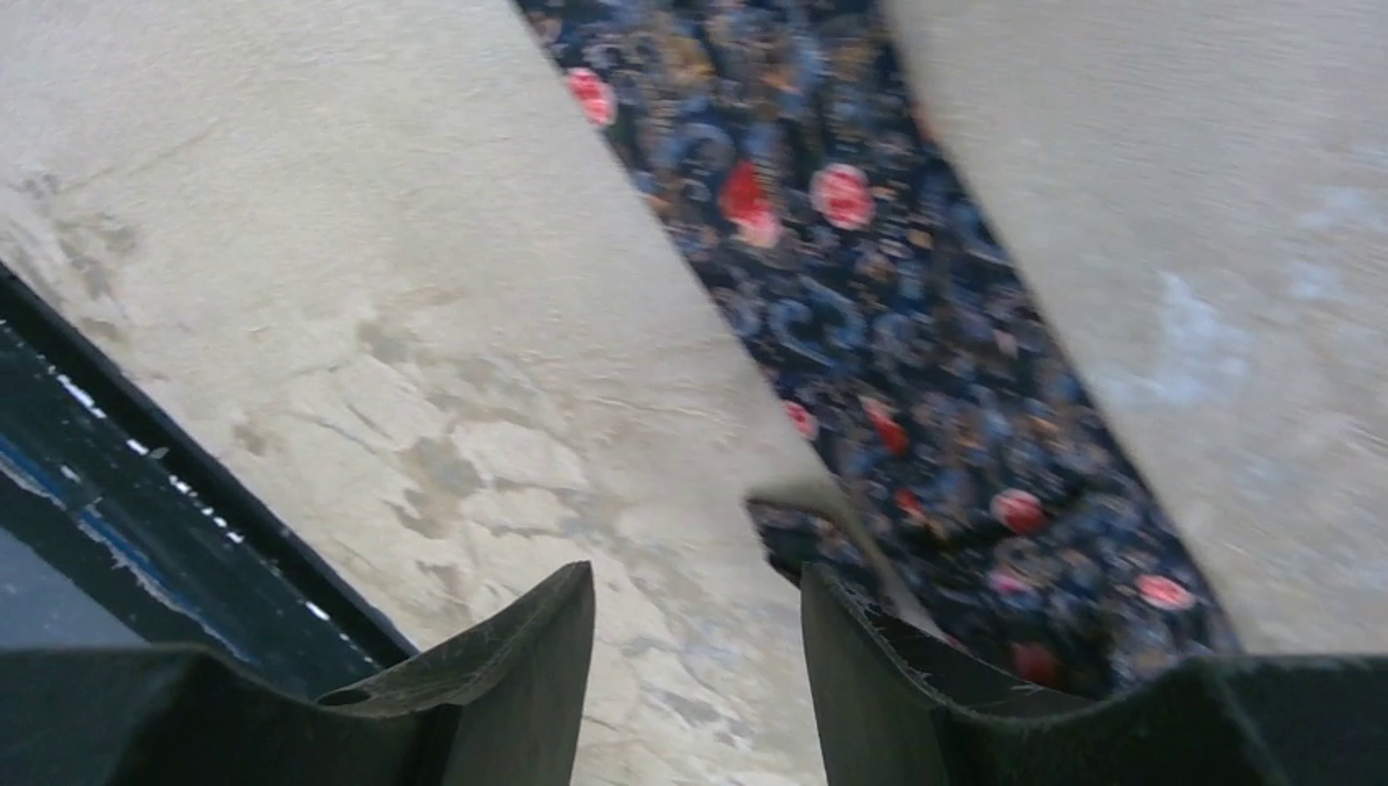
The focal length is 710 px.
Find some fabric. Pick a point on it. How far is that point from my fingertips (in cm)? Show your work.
Where the fingertips would meet: pixel (695, 577), depth: about 14.6 cm
Fabric: pixel (743, 97), depth: about 14.3 cm
Ahead = object depth - fingertip depth = 14.3 - 14.6 = -0.3 cm
Right of the fingertips: about 1.0 cm
Down from the fingertips: about -9.7 cm
Straight-line distance = sqrt(ahead^2 + right^2 + down^2) = sqrt((-0.3)^2 + 1.0^2 + (-9.7)^2) = 9.8 cm
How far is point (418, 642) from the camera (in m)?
0.286
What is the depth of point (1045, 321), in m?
0.154
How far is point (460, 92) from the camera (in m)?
0.159
